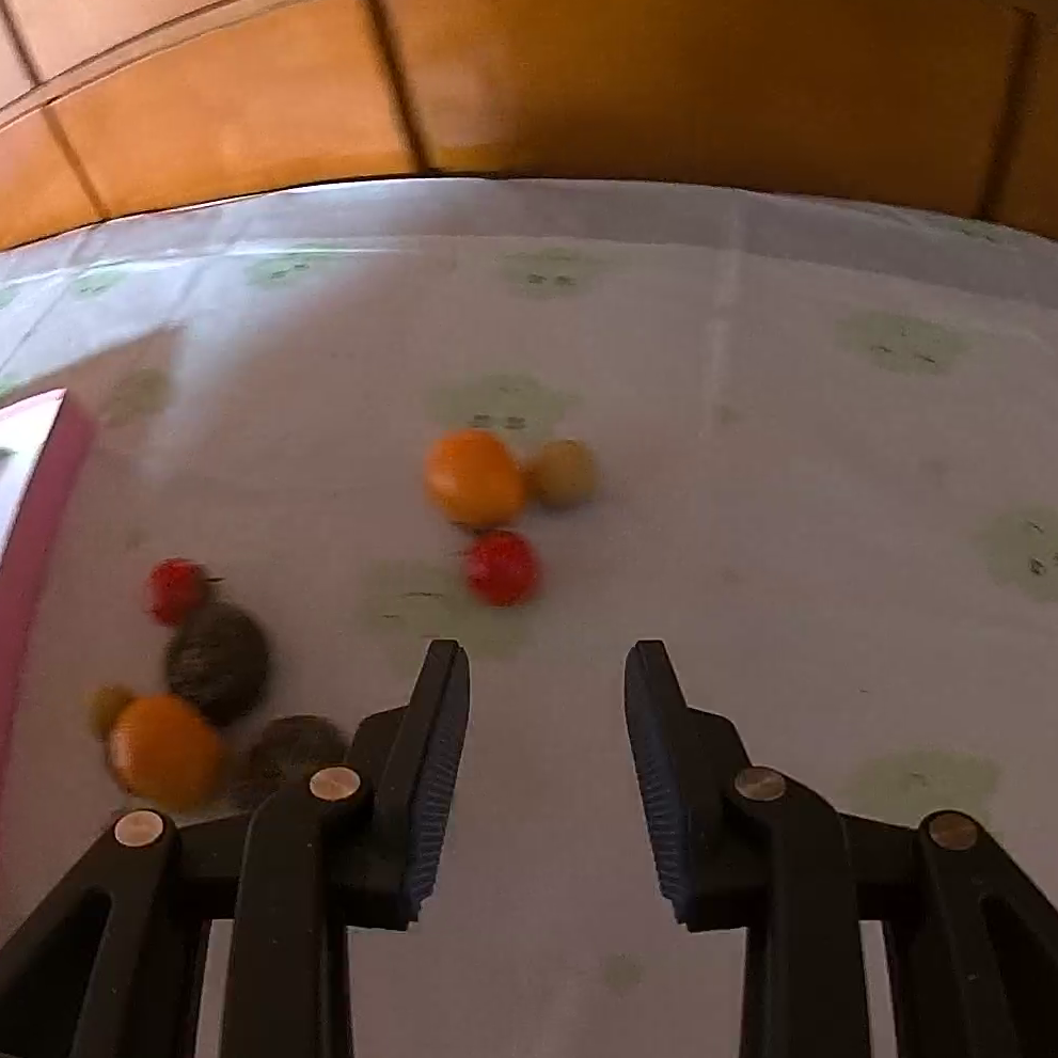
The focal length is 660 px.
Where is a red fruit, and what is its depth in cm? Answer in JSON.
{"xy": [502, 567], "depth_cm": 21.5}
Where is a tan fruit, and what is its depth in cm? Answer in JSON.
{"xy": [563, 471], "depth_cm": 23.4}
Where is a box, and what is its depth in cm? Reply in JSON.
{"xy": [16, 594], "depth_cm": 22.9}
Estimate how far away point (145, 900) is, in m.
0.051
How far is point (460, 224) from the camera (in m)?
0.360
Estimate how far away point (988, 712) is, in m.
0.177
